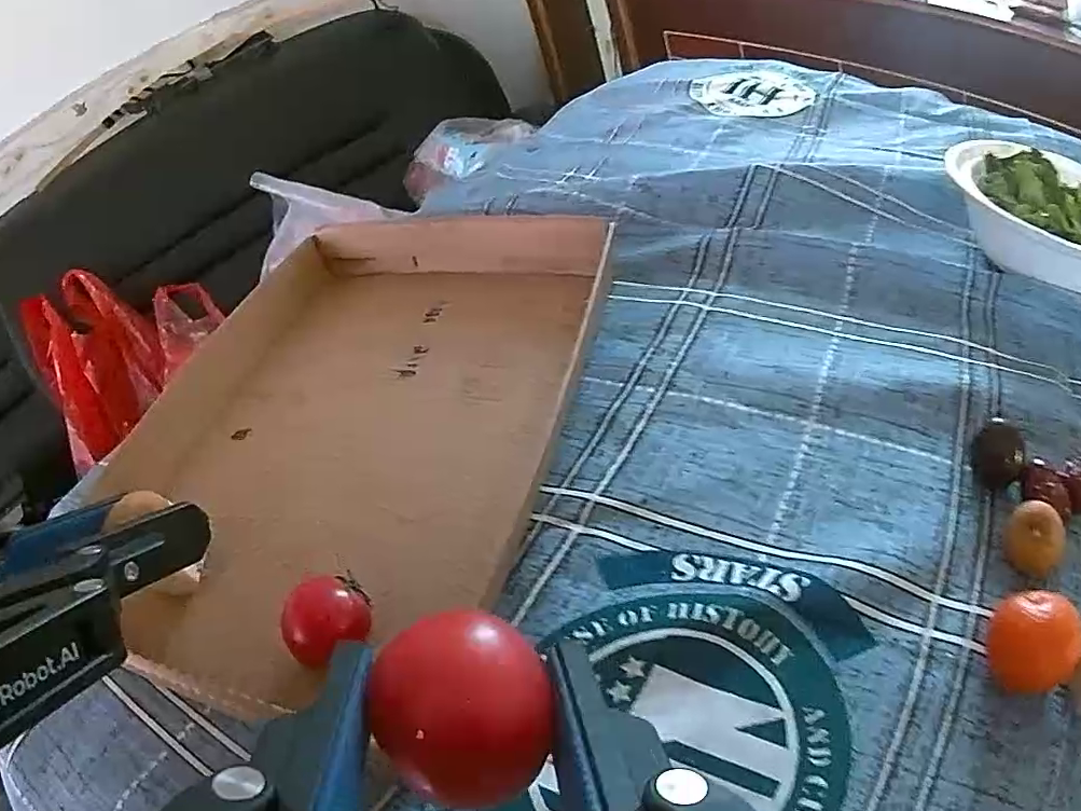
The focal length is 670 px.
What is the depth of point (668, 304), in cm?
33.2
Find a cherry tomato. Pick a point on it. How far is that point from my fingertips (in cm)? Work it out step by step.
Where the fingertips would meet: pixel (460, 679), depth ≈ 12.9 cm
Cherry tomato: pixel (326, 618), depth ≈ 22.4 cm
Ahead = object depth - fingertip depth = 22.4 - 12.9 = 9.5 cm
Right of the fingertips ≈ -4.5 cm
Down from the fingertips ≈ 0.6 cm
Straight-line distance = sqrt(ahead^2 + right^2 + down^2) = sqrt(9.5^2 + (-4.5)^2 + 0.6^2) = 10.5 cm
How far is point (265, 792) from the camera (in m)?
0.075
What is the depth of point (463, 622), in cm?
11.3
